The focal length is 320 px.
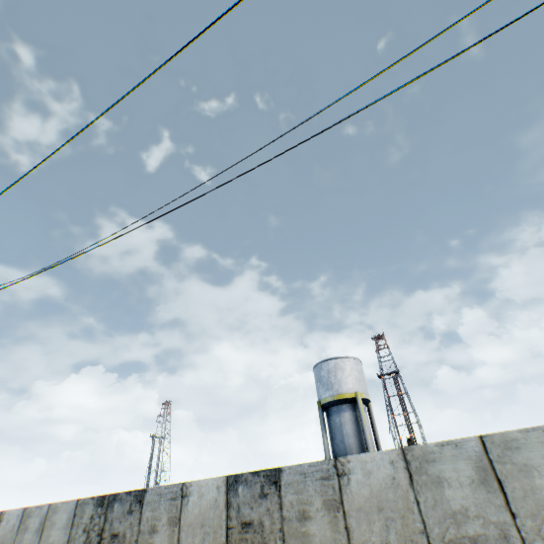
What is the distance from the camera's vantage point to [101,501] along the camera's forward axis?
787cm

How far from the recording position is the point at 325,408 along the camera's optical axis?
24087 millimetres

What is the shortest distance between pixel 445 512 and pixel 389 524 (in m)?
0.88

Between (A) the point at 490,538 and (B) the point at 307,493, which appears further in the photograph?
(B) the point at 307,493

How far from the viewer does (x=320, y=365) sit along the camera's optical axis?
83.4 ft

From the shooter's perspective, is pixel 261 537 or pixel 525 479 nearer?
pixel 525 479

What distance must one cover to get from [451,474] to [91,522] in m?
8.46

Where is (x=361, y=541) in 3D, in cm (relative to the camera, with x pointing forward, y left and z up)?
(480, -144, -438)

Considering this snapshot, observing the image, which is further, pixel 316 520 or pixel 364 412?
pixel 364 412

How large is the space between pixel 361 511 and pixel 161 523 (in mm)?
4531

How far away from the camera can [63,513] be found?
8.29 metres

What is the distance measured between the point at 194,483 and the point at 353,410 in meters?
18.9

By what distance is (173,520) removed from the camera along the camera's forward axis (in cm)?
660

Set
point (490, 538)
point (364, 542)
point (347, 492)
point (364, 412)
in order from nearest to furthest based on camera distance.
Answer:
1. point (490, 538)
2. point (364, 542)
3. point (347, 492)
4. point (364, 412)

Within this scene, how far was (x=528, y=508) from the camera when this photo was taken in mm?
4072

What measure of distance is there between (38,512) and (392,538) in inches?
387

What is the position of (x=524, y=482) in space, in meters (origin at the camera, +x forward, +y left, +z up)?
(4.22, -3.57, -3.04)

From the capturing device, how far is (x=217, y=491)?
6.44m

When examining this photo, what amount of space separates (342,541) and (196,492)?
3.29 m

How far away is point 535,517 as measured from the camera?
4.00m

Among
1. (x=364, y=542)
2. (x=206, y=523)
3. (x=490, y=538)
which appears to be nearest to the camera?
(x=490, y=538)

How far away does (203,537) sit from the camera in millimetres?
6093

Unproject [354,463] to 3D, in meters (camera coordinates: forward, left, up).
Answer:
(5.41, -1.48, -3.50)
